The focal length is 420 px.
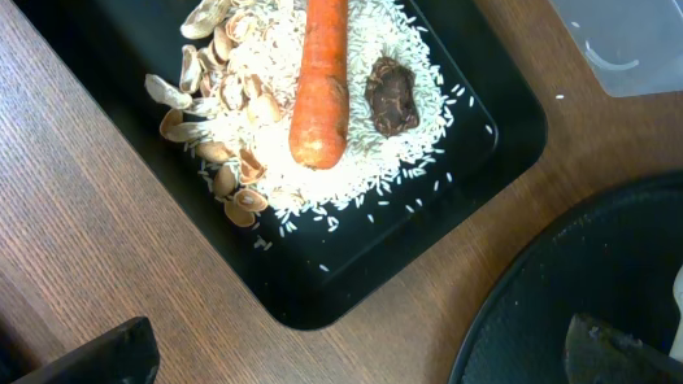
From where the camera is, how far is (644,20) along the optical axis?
210mm

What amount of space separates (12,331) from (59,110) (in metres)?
0.126

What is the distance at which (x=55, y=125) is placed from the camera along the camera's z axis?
0.240 m

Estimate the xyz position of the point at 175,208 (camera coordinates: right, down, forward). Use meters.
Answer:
(-0.096, 0.009, 0.251)

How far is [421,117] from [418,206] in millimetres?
56

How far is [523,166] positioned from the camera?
0.783 ft

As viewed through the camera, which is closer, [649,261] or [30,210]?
[30,210]

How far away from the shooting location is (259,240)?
0.843ft

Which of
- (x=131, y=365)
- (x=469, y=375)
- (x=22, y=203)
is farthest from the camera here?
(x=469, y=375)

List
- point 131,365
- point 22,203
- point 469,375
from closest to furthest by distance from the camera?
point 131,365, point 22,203, point 469,375

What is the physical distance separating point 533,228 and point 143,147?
0.244 m

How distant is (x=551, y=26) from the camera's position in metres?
0.270

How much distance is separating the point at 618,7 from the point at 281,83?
193 mm

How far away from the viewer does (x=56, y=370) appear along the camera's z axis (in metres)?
0.070

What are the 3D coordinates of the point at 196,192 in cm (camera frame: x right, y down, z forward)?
(-8.3, 0.0, 24.7)

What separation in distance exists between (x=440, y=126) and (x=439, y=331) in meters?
0.134

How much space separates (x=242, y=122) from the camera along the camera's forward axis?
24.8 centimetres

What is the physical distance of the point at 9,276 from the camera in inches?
9.57

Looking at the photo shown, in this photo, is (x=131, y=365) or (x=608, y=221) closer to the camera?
(x=131, y=365)

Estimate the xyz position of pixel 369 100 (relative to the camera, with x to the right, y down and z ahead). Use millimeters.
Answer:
(17, -55, 253)

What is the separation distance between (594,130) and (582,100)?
22 mm

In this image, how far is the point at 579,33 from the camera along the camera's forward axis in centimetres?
26.4

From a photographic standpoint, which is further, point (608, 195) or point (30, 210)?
point (608, 195)
